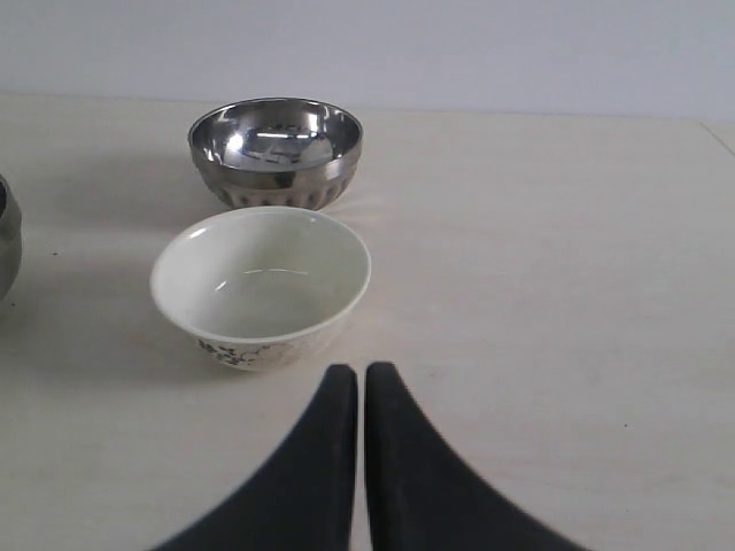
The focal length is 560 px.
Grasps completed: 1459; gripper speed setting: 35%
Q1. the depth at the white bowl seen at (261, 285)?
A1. 0.39 m

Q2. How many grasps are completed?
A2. 1459 grasps

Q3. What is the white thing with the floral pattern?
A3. It is a bowl.

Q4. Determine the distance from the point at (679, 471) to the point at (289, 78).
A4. 0.53 m

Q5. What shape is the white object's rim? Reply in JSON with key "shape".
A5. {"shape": "round"}

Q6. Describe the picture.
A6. A white bowl and a shiny metal bowl sit on a pale tabletop, with part of another metal object at the left edge and dark gripper fingers in front.

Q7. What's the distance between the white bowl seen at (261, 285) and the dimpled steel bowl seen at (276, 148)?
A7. 0.15 m

